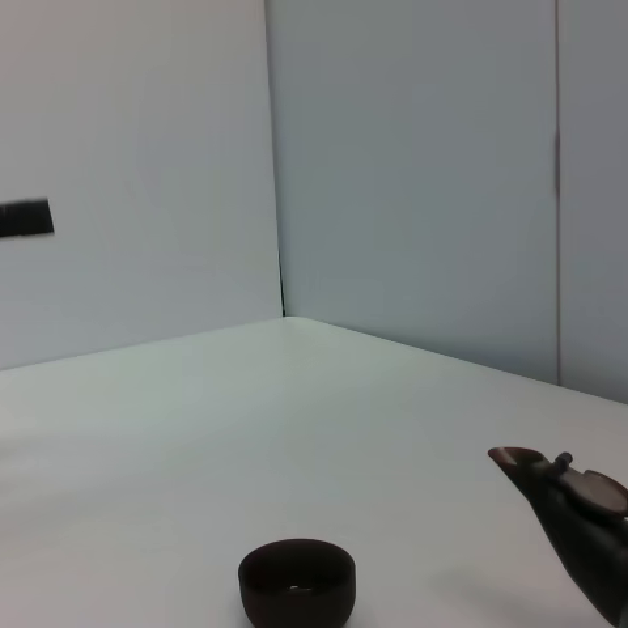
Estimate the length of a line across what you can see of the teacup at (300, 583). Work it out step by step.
True span ~ 5.0 cm
Endpoints: (240, 583), (355, 583)
Span in pixels = 355 - 240 = 115 px
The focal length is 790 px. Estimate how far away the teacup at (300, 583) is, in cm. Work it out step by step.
Distance from the camera = focal length * true span / span in pixels = 790 * 5.0 / 115 = 34.3 cm
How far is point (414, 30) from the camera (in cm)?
73.4
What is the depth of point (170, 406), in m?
0.67
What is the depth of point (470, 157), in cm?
70.6
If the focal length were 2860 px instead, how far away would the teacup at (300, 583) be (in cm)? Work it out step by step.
Distance from the camera = focal length * true span / span in pixels = 2860 * 5.0 / 115 = 124.3 cm
